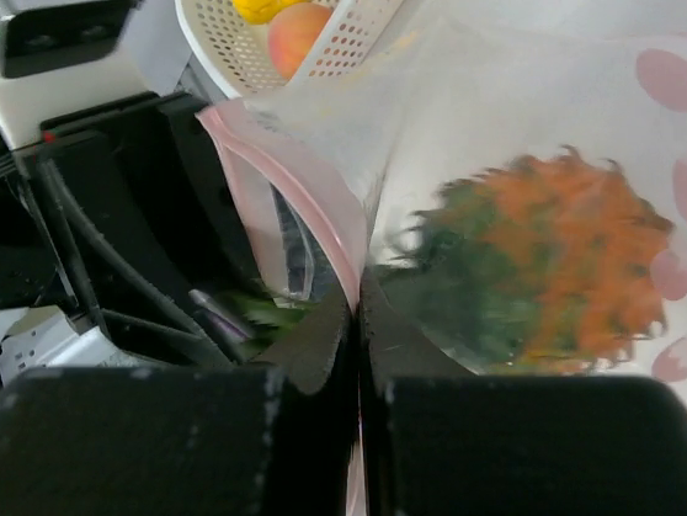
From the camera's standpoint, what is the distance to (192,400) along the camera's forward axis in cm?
3.4

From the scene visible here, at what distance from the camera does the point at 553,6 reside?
34.4cm

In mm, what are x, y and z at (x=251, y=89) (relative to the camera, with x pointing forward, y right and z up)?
(450, -86, 158)

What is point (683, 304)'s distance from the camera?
30.1 centimetres

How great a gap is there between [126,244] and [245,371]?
0.554 feet

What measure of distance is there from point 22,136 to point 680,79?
1.203ft

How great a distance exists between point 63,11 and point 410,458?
0.601 ft

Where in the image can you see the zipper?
(285, 176)

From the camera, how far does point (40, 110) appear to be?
0.185m

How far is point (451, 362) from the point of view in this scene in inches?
3.17

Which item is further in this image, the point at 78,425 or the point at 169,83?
the point at 169,83

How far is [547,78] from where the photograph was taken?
361 mm

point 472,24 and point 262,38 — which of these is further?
point 262,38

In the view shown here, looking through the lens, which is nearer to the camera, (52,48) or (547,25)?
(52,48)

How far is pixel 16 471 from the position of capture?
0.032 meters

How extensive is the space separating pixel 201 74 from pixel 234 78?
20.3 cm

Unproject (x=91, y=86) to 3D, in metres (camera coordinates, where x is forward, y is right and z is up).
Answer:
(0.195, -0.102, 0.070)

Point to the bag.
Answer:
(548, 269)

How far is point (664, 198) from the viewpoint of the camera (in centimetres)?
31.3
